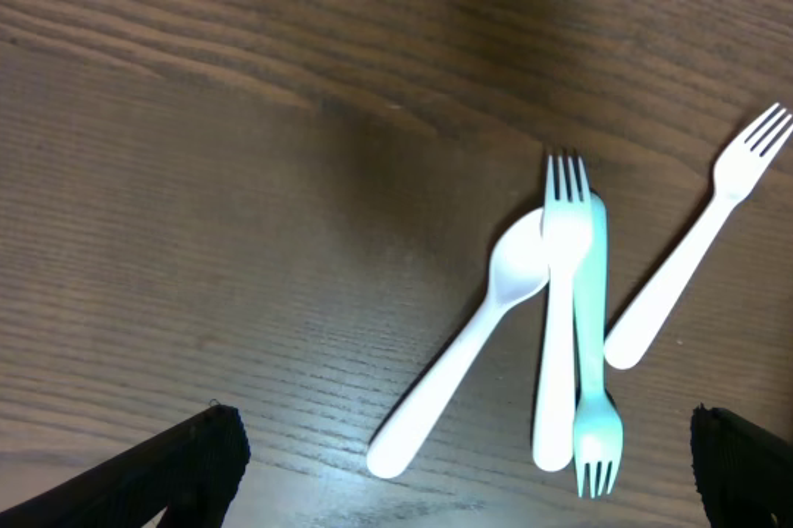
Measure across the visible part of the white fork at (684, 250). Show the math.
Physical size ≈ 16.9 cm
Edges: (610, 362), (780, 107)
Size in the image = √((780 − 610)² + (362 − 107)²) = 306 px
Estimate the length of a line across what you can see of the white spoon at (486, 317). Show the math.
Physical size ≈ 14.5 cm
Edges: (386, 477), (541, 231)
Size in the image = √((541 − 386)² + (477 − 231)²) = 291 px
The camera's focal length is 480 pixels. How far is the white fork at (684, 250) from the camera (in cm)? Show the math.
Depth = focal length × physical size / size in the image = 480 × 16.9 / 306 = 26.5 cm
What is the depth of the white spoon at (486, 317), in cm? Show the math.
Depth = focal length × physical size / size in the image = 480 × 14.5 / 291 = 23.9 cm
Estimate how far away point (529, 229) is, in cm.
23.6
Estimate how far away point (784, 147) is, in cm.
26.1
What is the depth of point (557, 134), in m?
0.247
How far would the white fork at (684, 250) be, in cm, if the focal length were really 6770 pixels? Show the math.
Depth = focal length × physical size / size in the image = 6770 × 16.9 / 306 = 373.9 cm
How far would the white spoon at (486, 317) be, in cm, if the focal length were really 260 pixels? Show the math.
Depth = focal length × physical size / size in the image = 260 × 14.5 / 291 = 13.0 cm
